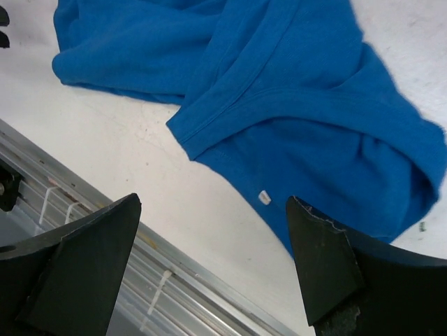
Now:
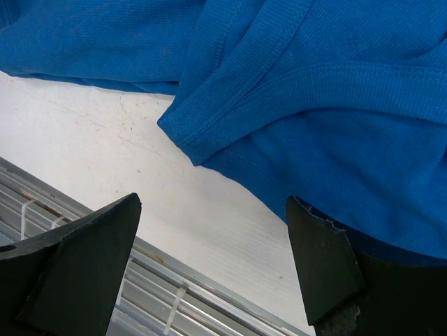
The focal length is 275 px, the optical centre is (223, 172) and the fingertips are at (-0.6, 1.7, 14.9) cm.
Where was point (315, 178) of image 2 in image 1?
[275, 171]
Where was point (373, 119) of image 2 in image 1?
[313, 126]
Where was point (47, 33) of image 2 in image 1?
[98, 54]
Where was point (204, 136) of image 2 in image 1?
[198, 135]
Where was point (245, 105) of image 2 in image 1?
[229, 113]
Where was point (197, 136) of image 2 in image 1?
[193, 135]
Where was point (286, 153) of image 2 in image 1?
[257, 152]
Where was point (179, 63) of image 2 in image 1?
[186, 81]
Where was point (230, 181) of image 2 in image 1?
[215, 174]
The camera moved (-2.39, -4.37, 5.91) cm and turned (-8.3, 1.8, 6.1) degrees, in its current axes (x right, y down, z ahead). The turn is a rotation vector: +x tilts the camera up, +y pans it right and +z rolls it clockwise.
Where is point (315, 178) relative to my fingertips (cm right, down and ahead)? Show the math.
Match in image 1: (275, 171)
Lens distortion: small
With the camera's turn undone = (275, 171) rotated by (8.3, -1.8, -6.1) degrees = (264, 126)
Shift in y = 126 - 178 = -52 px
Pixels from centre = 126 - 172 = -46 px
Depth = (focal length * move down - pixels from centre * move ahead) / shift = (275 * (-4.37) - (-46) * 5.91) / (-52) = (-1201.75 - (-271.86)) / (-52) = -929.89 / (-52) = 17.9 cm
Right of the camera = (x - centre x) * depth / focal length = (315 - 223) * 17.9 / 275 = 6.0 cm
Down from the camera = (y - centre y) * depth / focal length = (178 - 172) * 17.9 / 275 = 0.4 cm
Offset = (right, down, depth) - fingertips = (6.0, 0.4, 17.9) - (-0.6, 1.7, 14.9) = (6.6, -1.3, 3.0) cm
If I closed now, would that point be between the fingertips? no
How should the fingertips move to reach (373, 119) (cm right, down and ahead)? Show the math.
Match in image 1: (313, 126)
Lens distortion: small
With the camera's turn undone = (313, 126) rotated by (8.3, -1.8, -6.1) degrees = (299, 75)
Shift in x = 299 - 373 = -74 px
Pixels from centre = 299 - 223 = 76 px
Depth = (focal length * move right - pixels from centre * move ahead) / shift = (275 * (-2.39) - 76 * 5.91) / (-74) = (-657.25 - 449.16) / (-74) = -1106.41 / (-74) = 15.0 cm
Right of the camera = (x - centre x) * depth / focal length = (373 - 223) * 15.0 / 275 = 8.2 cm
Down from the camera = (y - centre y) * depth / focal length = (119 - 172) * 15.0 / 275 = -2.9 cm
Offset = (right, down, depth) - fingertips = (8.2, -2.9, 15.0) - (-0.6, 1.7, 14.9) = (8.8, -4.6, 0.1) cm
If I closed now, would that point be between the fingertips? no
